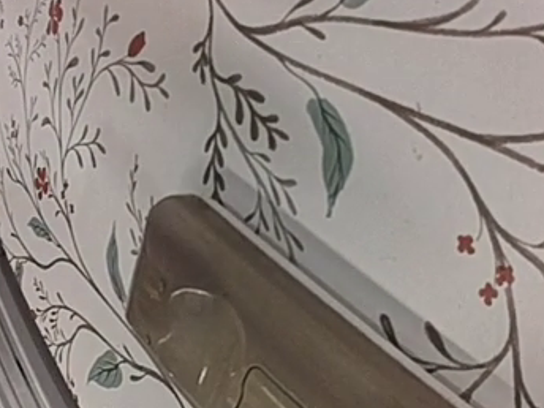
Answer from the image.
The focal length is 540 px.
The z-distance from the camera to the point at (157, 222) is 5.3 in.
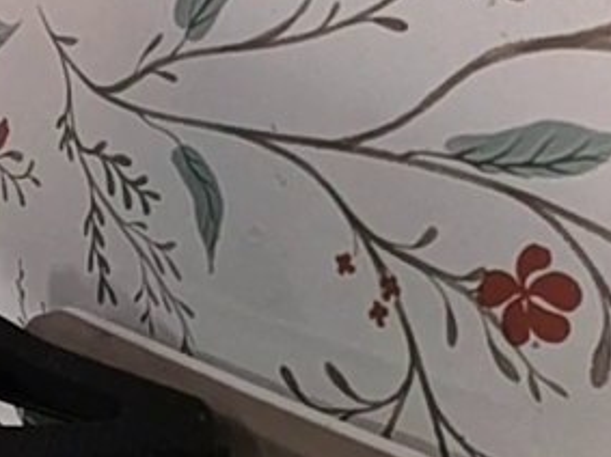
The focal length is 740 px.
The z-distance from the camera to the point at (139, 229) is 6.4 in.
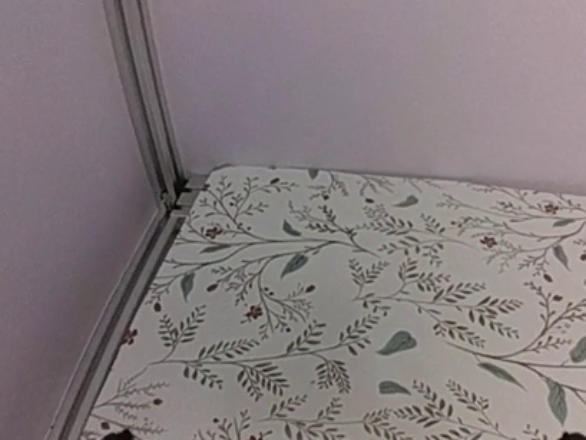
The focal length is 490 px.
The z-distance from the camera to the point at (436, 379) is 13.1 in.
